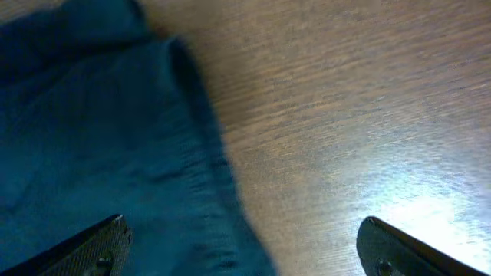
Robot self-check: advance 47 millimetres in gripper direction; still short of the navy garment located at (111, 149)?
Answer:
Yes.
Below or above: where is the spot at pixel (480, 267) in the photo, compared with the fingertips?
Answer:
Below.
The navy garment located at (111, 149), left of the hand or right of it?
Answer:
left
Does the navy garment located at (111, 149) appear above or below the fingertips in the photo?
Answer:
Above.
